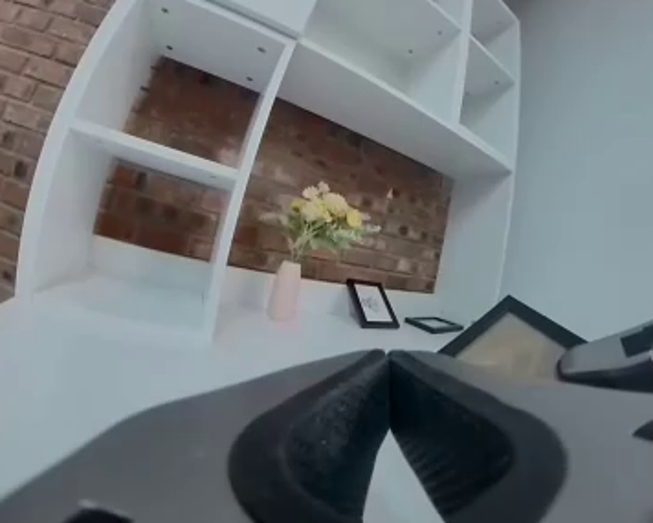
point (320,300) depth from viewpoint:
28.3 inches
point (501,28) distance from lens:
26.0 inches
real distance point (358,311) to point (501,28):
44.1 inches
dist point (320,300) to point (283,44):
22.4 inches
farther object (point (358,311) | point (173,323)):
point (358,311)
